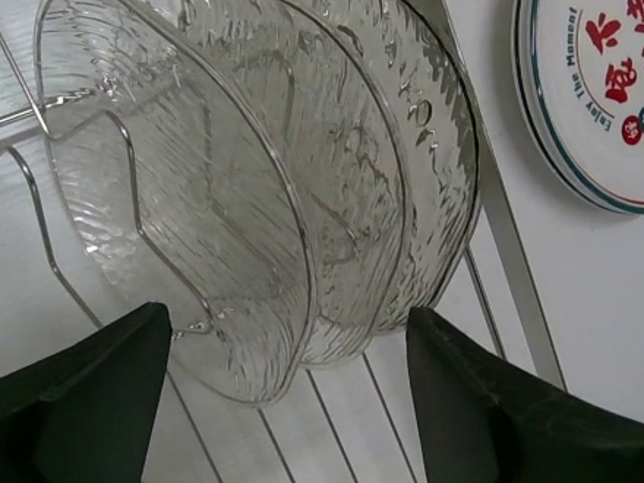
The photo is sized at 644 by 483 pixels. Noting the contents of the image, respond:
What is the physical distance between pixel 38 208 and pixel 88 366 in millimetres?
173

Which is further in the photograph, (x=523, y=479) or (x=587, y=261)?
(x=587, y=261)

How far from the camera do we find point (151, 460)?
271 mm

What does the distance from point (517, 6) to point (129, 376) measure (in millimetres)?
293

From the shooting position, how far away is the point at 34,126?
24.2 centimetres

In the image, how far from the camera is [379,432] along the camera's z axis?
12.79 inches

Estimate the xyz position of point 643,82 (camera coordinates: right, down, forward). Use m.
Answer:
(0.202, -0.100, 0.367)

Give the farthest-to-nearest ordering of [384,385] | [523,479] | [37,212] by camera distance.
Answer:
[384,385] → [37,212] → [523,479]

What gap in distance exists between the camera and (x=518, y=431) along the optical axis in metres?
0.069

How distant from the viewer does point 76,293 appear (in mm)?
252

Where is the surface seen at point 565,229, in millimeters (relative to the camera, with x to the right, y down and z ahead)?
(156, -8, 372)

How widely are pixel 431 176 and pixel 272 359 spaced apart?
0.072 m

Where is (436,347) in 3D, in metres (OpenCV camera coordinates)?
(0.022, 0.020, 0.110)

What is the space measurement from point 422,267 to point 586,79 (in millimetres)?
237

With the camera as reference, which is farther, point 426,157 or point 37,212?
point 37,212

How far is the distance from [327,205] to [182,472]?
18.7cm

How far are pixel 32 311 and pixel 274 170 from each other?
0.164 m

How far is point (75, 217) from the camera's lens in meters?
0.249

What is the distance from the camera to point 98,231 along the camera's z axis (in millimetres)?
251

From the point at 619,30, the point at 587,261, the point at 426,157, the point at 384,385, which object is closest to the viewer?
the point at 426,157

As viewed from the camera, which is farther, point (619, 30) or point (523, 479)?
point (619, 30)

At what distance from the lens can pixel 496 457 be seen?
74 millimetres

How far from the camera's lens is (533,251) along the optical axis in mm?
362
